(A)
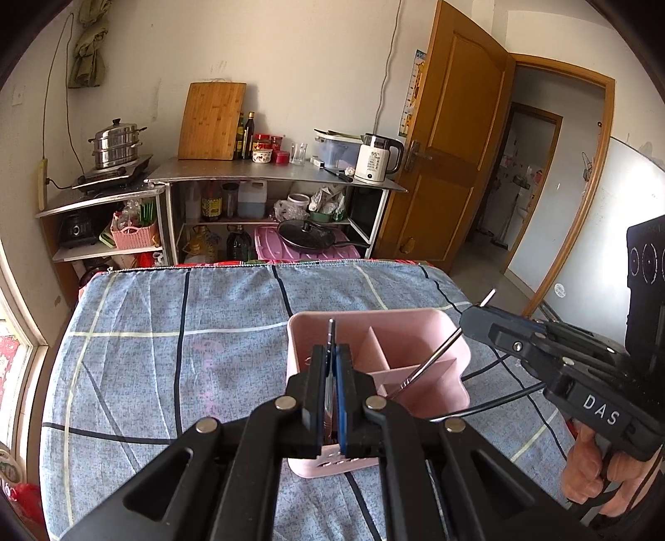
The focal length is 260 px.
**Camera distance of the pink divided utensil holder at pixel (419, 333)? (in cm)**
Roughly 23 centimeters.

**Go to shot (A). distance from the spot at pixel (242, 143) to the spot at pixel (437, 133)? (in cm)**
Roughly 106 centimeters.

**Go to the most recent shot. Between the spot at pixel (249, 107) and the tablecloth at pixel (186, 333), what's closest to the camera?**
The tablecloth at pixel (186, 333).

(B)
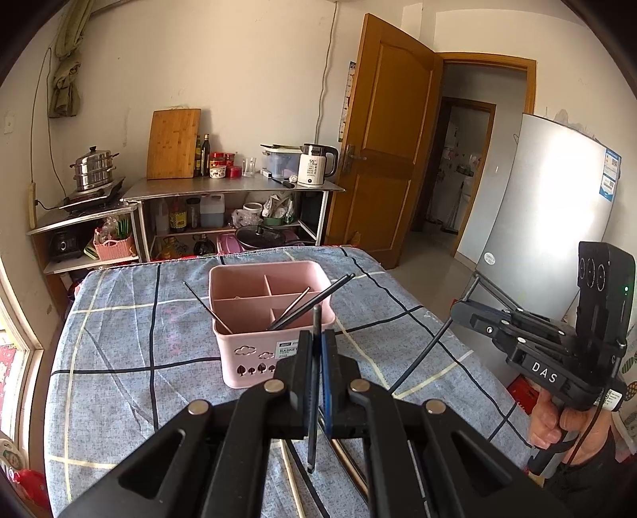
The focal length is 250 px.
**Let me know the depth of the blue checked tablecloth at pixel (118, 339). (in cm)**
Roughly 31 centimeters.

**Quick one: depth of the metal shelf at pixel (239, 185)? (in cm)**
Roughly 118 centimeters.

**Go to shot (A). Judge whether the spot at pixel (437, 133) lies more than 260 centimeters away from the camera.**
No.

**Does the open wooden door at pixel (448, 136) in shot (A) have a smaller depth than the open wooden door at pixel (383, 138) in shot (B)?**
Yes.

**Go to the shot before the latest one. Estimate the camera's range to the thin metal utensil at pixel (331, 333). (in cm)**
Roughly 14 centimeters.

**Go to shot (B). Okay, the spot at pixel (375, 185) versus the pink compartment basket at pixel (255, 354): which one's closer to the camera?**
The pink compartment basket at pixel (255, 354).

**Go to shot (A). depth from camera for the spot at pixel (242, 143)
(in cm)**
Roughly 115 centimeters.

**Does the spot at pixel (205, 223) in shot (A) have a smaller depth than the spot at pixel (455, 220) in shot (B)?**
Yes.

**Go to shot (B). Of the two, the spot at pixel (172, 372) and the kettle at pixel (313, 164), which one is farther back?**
The kettle at pixel (313, 164).

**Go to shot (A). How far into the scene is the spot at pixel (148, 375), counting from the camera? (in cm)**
Roughly 24 centimeters.

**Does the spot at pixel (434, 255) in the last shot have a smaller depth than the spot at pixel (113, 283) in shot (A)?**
No.

